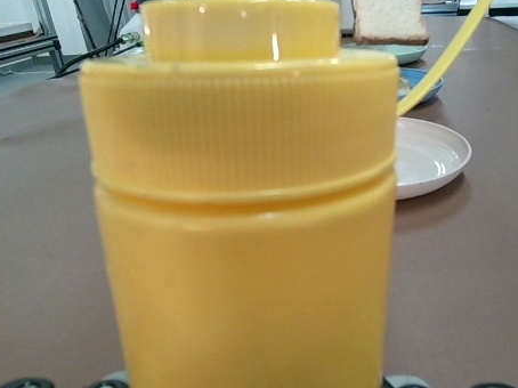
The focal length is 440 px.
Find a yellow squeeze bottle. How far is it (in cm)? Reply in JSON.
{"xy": [241, 138], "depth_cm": 6.7}
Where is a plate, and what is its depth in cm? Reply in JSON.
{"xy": [434, 153], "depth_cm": 47.0}
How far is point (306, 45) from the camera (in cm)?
7.3
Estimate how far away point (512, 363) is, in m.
0.231
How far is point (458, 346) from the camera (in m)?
0.244
